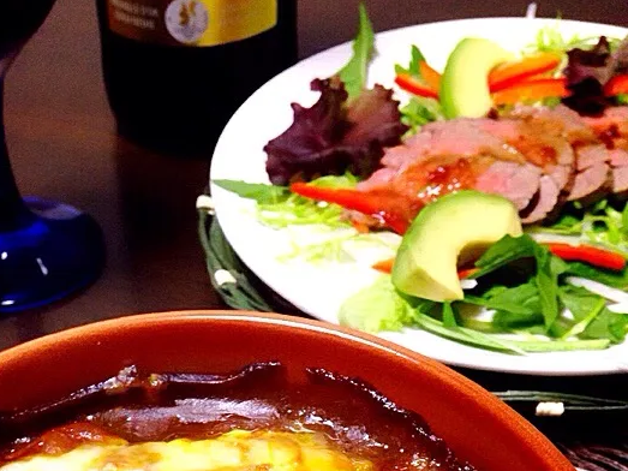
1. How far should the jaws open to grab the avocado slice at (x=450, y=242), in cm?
2.5 centimetres
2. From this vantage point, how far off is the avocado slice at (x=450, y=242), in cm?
56.2 centimetres
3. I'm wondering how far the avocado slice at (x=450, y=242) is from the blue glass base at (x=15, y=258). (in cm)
15.6 centimetres
